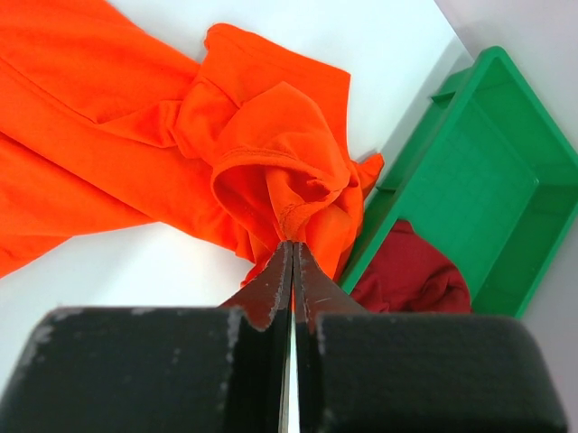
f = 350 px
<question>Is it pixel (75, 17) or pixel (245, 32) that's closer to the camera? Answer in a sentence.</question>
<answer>Pixel (75, 17) is closest.</answer>
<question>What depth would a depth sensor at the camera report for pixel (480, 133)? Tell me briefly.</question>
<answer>Close to 17 inches.</answer>
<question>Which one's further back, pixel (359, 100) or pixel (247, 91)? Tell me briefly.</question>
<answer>Pixel (359, 100), I'd say.</answer>
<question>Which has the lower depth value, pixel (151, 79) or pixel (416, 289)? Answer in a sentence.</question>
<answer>The nearer one is pixel (151, 79).</answer>
